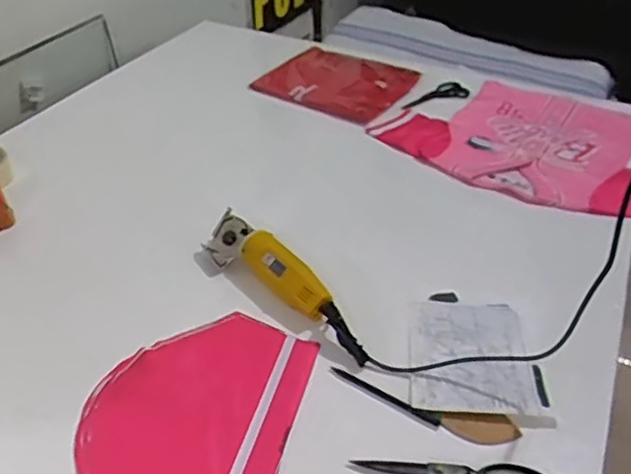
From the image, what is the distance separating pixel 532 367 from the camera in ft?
2.762

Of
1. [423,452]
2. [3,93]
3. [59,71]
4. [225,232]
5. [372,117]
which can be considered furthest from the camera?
[59,71]

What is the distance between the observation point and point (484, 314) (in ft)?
3.190

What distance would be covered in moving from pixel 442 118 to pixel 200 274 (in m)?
0.743

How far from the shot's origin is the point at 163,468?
2.460 feet

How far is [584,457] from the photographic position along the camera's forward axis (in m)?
0.787

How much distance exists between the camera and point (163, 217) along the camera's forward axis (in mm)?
1183

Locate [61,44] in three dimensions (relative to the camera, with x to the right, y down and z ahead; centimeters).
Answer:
(-69.3, -52.5, 176.0)

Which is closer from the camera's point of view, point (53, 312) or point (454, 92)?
point (53, 312)

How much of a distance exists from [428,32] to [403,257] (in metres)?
0.822

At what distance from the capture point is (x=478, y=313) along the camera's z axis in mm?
983

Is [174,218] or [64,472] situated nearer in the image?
[64,472]

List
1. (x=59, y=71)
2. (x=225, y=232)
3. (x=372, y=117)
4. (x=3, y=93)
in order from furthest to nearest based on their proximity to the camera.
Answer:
(x=59, y=71)
(x=3, y=93)
(x=372, y=117)
(x=225, y=232)

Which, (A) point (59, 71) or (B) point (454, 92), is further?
(A) point (59, 71)

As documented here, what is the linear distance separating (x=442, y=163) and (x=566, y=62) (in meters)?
0.916

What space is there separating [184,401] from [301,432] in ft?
0.512

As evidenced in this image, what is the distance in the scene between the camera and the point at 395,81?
1586 millimetres

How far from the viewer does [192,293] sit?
102.0 cm

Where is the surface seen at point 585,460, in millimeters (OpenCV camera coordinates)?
(328, 271, 785)

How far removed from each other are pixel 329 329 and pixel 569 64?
144.8 cm

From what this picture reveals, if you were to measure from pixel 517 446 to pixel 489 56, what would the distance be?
1461mm

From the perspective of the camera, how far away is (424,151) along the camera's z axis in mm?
1356

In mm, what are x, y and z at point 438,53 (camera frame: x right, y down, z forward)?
(376, -561, 1970)
